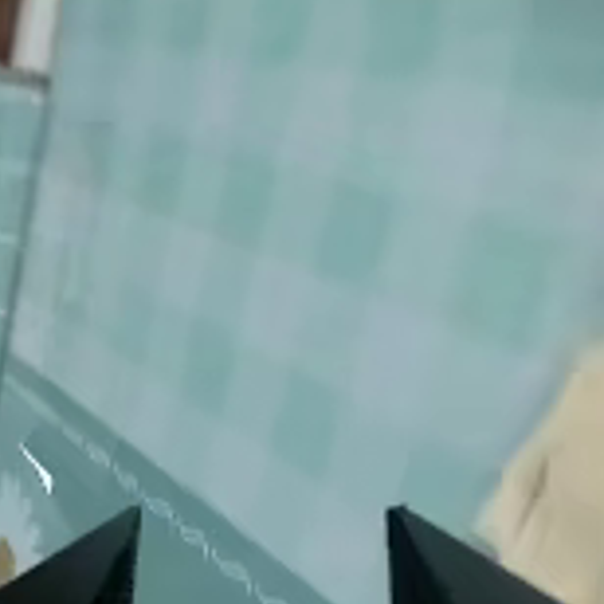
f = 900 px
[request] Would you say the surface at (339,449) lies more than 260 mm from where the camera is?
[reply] Yes.
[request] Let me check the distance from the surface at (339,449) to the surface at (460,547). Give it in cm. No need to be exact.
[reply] Around 19 cm.
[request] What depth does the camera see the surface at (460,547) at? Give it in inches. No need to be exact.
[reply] I'd say 7 in.
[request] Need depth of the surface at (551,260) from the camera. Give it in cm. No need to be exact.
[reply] That's 30 cm.
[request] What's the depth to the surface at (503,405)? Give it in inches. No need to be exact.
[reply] 12 in.
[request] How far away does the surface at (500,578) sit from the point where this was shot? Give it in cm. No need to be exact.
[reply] Maybe 15 cm.
